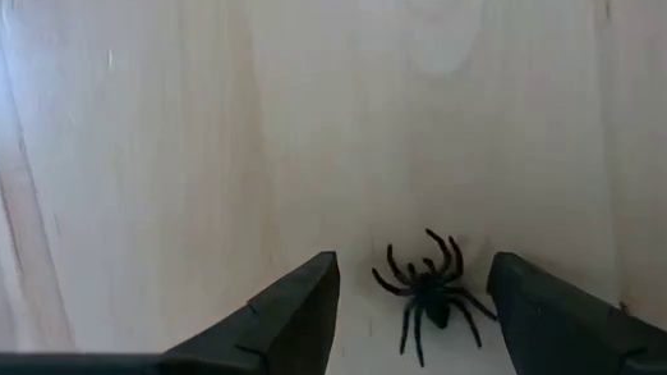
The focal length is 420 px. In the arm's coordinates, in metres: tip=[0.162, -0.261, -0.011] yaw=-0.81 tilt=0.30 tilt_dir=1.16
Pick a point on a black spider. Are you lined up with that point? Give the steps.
Black spider: pixel (429, 293)
Going straight down, the gripper lands at: (423, 272)
Offset right in the image ≈ 0.002 m
Offset up in the image ≈ -0.006 m
Image right, in the arm's axes = (cos(yaw), sin(yaw)) = (cos(-0.81), sin(-0.81)) = (0.689, -0.724)
Image up, in the arm's axes = (-sin(yaw), cos(yaw)) = (0.724, 0.689)
Move = offset right × image right + offset up × image up = 0.002 × (0.689, -0.724) + (-0.006) × (0.724, 0.689) = (-0.003, -0.006) m
New position = tip + move = (0.162, -0.261) + (-0.003, -0.006) = (0.159, -0.267) m
Length of the move = √((-0.003)² + (-0.006)²) = 0.007 m
Lined up (within 0.02 m)? 0.007 < 0.02, so yes
